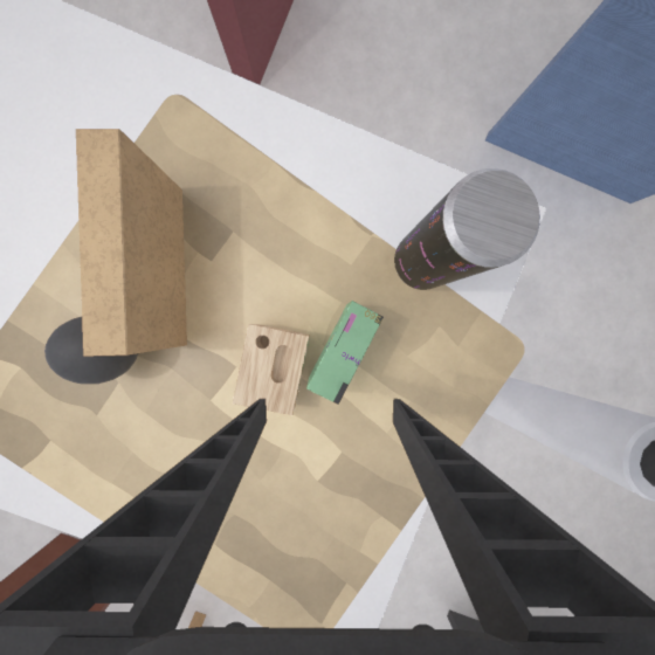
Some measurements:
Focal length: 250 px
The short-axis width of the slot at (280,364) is 0.015 metres.
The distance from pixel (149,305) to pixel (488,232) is 0.269 metres.
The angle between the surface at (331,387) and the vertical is 90°.
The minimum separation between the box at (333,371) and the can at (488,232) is 0.053 metres.
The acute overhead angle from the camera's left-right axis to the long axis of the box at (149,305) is 89°.
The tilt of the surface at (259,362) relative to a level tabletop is 0°.
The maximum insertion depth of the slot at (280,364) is 0.010 metres.
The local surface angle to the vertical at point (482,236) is 90°.
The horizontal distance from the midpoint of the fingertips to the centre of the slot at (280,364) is 0.048 metres.
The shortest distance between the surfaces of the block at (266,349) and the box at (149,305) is 0.070 metres.
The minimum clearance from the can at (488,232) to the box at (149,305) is 0.231 metres.
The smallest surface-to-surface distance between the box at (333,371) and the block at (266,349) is 0.008 metres.
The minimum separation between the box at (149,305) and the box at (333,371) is 0.139 metres.
